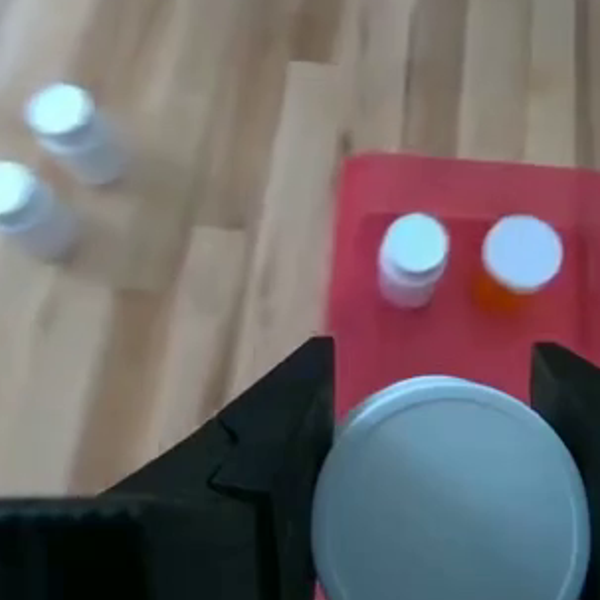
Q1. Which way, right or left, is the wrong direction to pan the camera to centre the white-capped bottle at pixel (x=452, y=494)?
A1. left

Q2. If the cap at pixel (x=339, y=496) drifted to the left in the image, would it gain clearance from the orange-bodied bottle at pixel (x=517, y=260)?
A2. yes

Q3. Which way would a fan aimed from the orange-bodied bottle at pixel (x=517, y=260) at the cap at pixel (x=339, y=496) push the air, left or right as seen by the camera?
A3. left

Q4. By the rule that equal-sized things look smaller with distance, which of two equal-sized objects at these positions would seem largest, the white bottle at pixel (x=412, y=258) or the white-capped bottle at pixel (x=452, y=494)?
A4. the white-capped bottle

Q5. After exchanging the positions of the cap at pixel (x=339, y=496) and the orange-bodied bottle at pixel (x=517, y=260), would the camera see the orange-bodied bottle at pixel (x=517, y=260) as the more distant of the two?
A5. no

